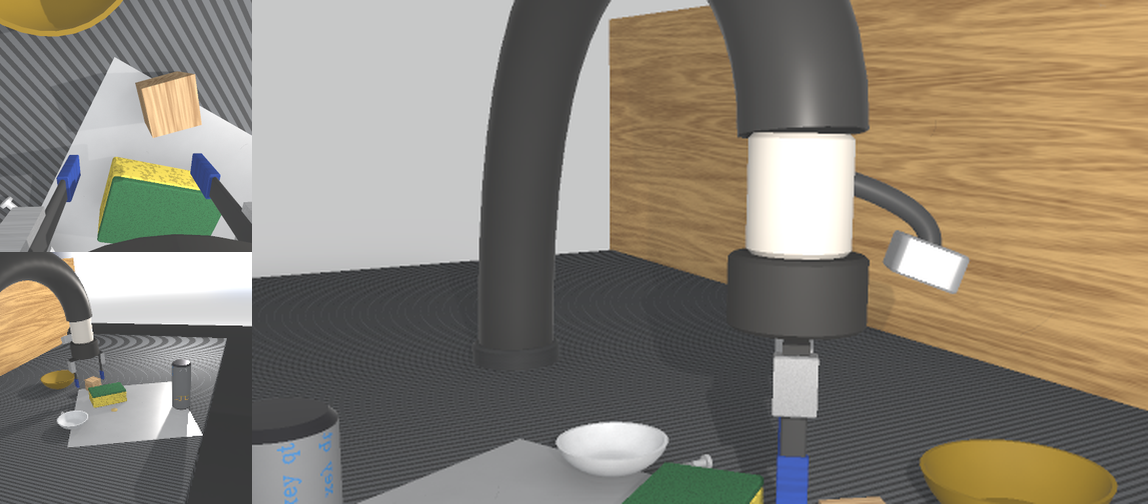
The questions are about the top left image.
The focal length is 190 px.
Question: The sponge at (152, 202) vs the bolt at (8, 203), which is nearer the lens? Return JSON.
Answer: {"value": "sponge"}

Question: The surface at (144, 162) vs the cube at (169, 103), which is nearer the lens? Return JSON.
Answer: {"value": "cube at (169, 103)"}

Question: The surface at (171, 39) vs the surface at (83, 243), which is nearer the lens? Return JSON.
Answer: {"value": "surface at (171, 39)"}

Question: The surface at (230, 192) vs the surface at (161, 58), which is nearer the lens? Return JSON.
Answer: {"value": "surface at (161, 58)"}

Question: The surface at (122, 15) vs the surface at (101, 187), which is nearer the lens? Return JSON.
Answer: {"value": "surface at (122, 15)"}

